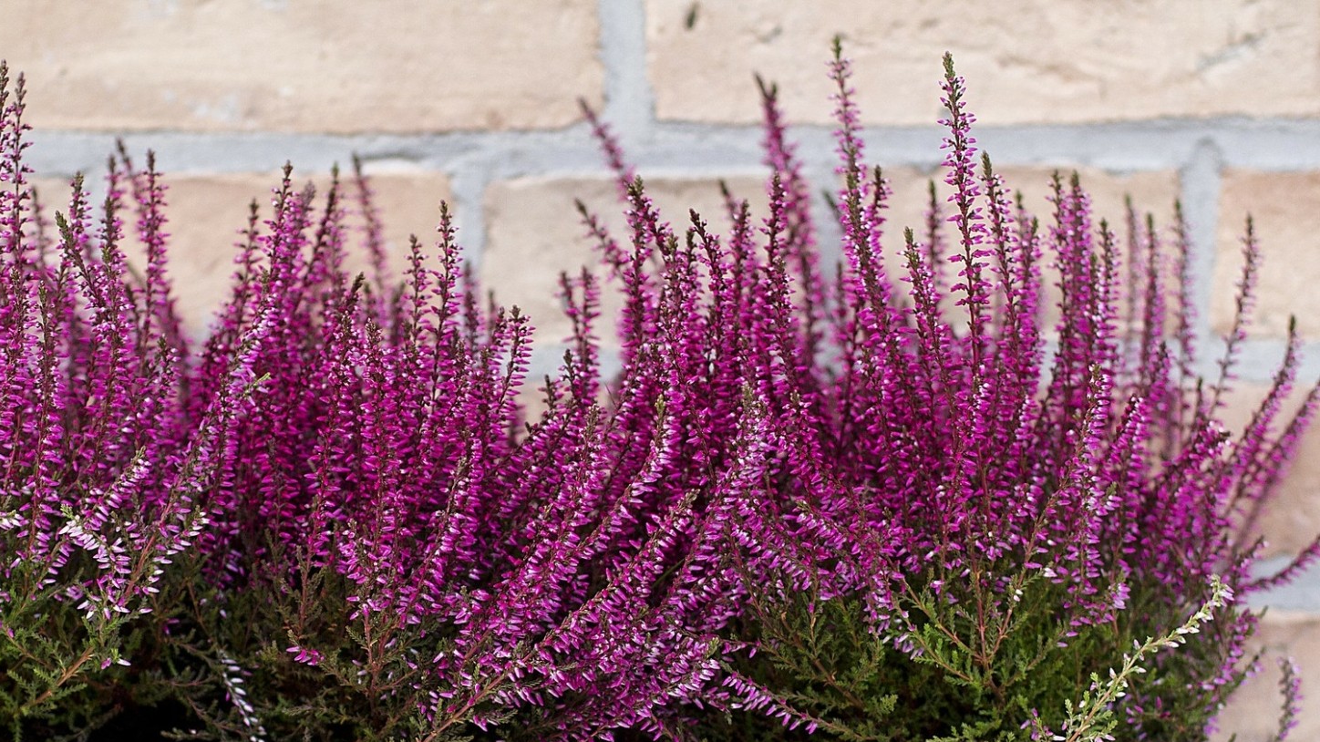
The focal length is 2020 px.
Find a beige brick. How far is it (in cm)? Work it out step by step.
Position in the image: (562, 239)
Endpoints: (489, 239), (1173, 178)
Apparent size = √((1173 − 489)² + (239 − 178)²) = 687 px
Real size ≈ 23.9 cm
Depth = focal length × real size ÷ apparent size = 2020 × 23.9 ÷ 687 = 70.3 cm
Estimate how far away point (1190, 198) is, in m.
0.690
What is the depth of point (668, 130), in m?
0.701
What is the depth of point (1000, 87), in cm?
69.3
